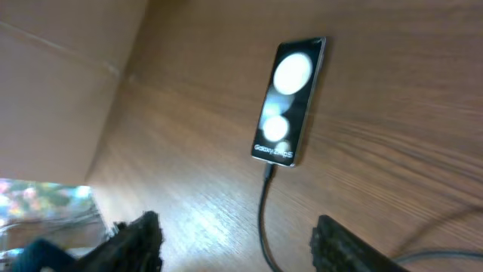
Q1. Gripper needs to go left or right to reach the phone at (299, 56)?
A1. right

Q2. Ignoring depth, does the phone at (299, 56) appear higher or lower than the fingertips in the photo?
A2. higher

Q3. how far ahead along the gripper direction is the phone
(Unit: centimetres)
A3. 26.6 centimetres

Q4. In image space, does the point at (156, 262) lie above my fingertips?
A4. no

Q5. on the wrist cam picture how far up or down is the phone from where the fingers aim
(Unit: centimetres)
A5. 3.2 centimetres up

